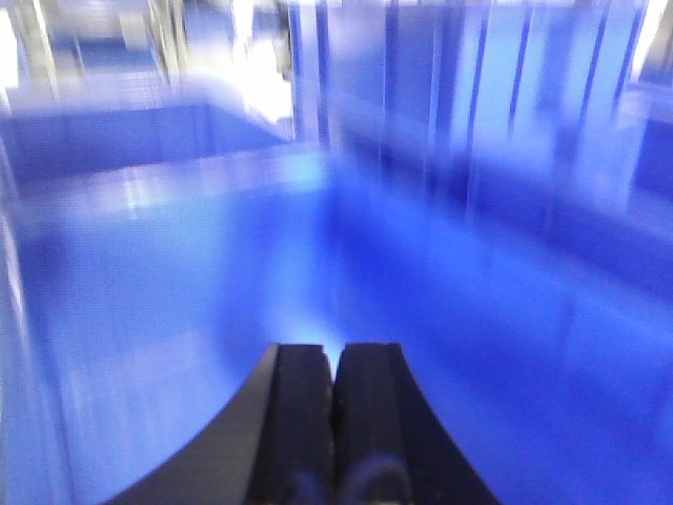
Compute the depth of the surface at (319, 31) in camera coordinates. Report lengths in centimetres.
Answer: About 76.2 centimetres
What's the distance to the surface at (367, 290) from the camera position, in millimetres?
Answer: About 511 millimetres
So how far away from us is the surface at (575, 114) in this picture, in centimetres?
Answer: About 65.3 centimetres
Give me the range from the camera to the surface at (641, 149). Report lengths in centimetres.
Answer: About 70.7 centimetres
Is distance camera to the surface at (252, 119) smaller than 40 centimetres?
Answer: No
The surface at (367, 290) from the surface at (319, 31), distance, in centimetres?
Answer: About 43.5 centimetres
